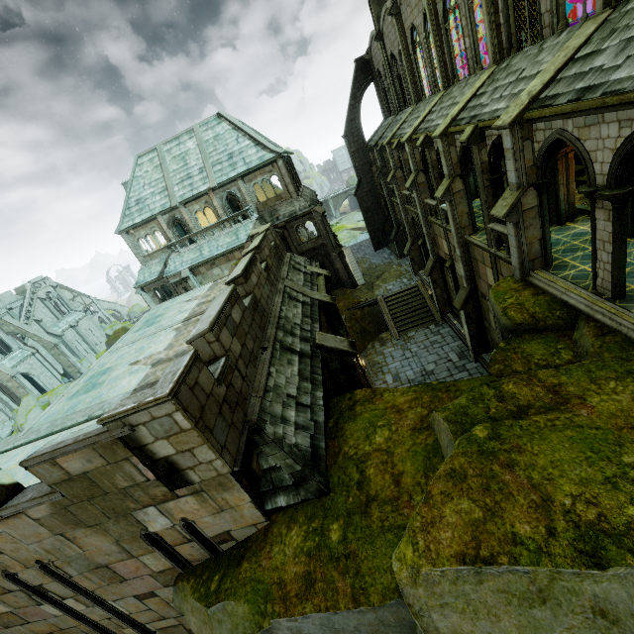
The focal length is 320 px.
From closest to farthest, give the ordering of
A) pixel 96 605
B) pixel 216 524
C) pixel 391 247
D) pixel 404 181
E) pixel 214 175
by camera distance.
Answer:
1. pixel 216 524
2. pixel 96 605
3. pixel 404 181
4. pixel 214 175
5. pixel 391 247

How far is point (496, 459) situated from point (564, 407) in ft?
4.44

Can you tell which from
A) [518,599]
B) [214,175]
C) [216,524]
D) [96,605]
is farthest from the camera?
[214,175]

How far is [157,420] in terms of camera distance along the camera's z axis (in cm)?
520

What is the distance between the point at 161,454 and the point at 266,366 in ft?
11.8

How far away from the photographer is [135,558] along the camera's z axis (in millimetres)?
7027

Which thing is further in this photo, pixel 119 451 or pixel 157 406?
pixel 119 451

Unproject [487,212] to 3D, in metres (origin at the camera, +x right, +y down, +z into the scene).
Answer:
(7.55, -4.62, 14.00)

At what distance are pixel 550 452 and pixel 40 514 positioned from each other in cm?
896

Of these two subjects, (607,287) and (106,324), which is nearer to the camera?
(607,287)

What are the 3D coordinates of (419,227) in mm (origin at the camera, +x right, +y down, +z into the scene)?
(8601, -7521, 26594)

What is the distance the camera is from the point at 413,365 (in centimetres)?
2361

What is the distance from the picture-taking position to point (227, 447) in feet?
19.5

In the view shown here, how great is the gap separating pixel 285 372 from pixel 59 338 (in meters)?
54.9

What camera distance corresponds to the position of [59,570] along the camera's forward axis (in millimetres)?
7133

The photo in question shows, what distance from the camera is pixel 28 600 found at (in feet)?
25.5

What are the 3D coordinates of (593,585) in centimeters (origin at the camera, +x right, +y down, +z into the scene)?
(265, 257, 303)

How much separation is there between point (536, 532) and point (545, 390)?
7.43 ft

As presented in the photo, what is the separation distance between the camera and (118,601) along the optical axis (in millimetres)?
7887

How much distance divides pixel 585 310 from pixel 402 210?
21.1m

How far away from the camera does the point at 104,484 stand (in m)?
5.91

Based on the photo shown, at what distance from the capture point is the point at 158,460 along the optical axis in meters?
5.62

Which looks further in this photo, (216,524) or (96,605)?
(96,605)
